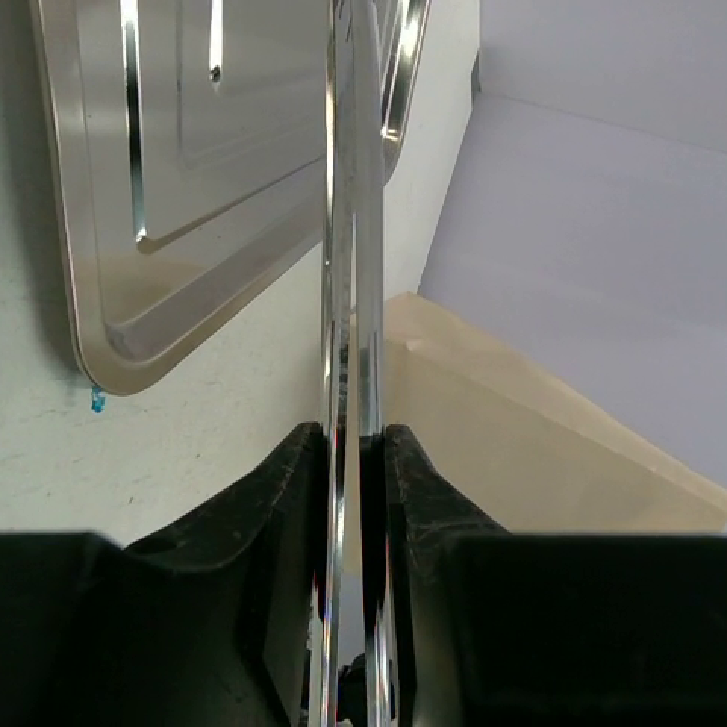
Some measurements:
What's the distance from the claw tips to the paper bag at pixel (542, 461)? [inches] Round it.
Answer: Roughly 12 in.
